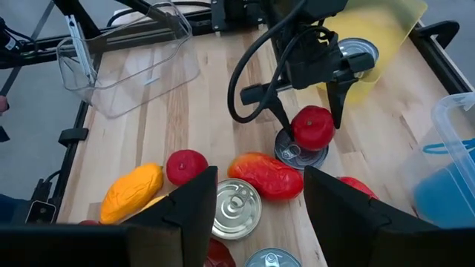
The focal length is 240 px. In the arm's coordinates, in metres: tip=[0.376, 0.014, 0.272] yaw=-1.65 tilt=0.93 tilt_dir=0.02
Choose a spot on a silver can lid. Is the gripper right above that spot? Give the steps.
Silver can lid: at (300, 155)
Spot straight below the gripper: (270, 249)
Offset right in the picture ≈ 0.058 m
Offset up in the picture ≈ 0.137 m
Picture right, in the arm's axes = (cos(yaw), sin(yaw)) = (cos(-1.65), sin(-1.65)) = (-0.079, -0.997)
Picture up, in the arm's axes = (-sin(yaw), cos(yaw)) = (0.997, -0.079)
Move = offset right × picture right + offset up × picture up = 0.058 × (-0.079, -0.997) + 0.137 × (0.997, -0.079) = (0.132, -0.069) m
Target = tip + move = (0.376, 0.014) + (0.132, -0.069) = (0.508, -0.055) m
Distance to move = √(0.132² + (-0.069)²) = 0.149 m
Lined up (within 0.02 m)? 0.149 ≥ 0.02, so no
